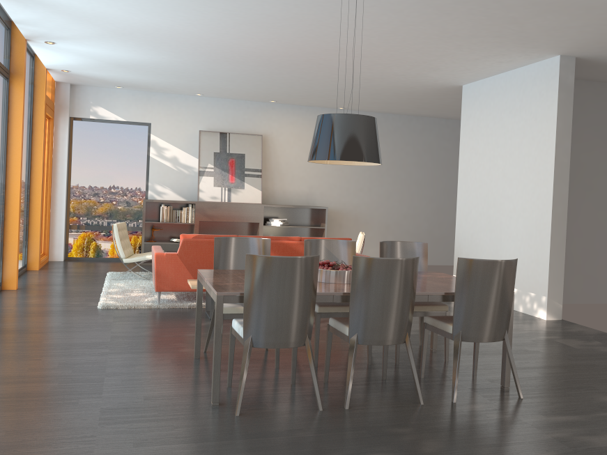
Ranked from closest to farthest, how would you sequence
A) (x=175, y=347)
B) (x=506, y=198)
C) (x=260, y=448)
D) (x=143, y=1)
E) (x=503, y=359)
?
(x=260, y=448)
(x=503, y=359)
(x=175, y=347)
(x=143, y=1)
(x=506, y=198)

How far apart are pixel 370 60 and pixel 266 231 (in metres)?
4.91

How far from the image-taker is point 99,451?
3188 mm

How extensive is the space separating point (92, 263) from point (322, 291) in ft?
26.1

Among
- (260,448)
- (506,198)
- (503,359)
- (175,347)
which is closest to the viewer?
(260,448)

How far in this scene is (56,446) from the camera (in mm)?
3222

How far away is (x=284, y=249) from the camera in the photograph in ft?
24.0

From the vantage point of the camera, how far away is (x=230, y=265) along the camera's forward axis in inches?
205

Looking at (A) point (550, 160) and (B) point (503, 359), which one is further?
(A) point (550, 160)

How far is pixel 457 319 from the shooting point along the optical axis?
425 cm

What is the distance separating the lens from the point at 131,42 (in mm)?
7643

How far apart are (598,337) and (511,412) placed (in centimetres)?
300

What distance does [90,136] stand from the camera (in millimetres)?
11305

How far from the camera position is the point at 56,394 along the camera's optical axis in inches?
158

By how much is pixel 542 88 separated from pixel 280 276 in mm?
5211

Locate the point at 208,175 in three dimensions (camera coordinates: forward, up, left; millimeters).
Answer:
(11552, 976, 1764)

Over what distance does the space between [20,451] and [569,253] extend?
7.50 meters

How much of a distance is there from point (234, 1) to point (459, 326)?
3.65 m

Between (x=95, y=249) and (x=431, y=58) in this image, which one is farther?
(x=95, y=249)

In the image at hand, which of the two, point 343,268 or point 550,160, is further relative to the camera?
point 550,160

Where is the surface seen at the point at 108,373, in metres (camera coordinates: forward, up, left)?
(4.51, -1.05, 1.40)

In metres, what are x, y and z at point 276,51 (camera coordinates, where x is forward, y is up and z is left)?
(7.75, 2.22, 0.34)

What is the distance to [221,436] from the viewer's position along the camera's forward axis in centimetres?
343
